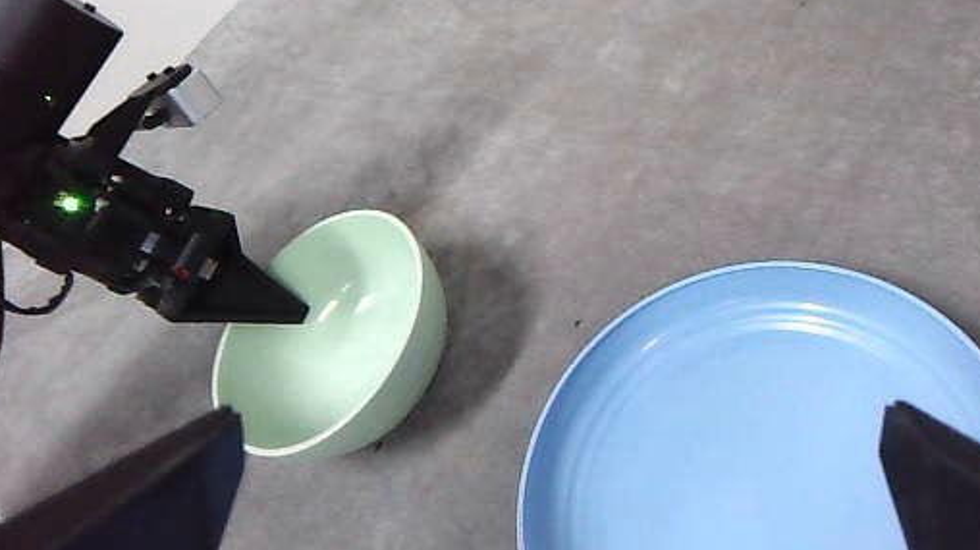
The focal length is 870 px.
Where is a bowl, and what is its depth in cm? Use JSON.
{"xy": [346, 323], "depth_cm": 49.9}
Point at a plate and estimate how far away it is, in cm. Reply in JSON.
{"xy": [778, 479], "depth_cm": 35.3}
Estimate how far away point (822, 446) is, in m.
0.354
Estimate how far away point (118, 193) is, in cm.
42.1
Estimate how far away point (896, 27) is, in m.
0.477
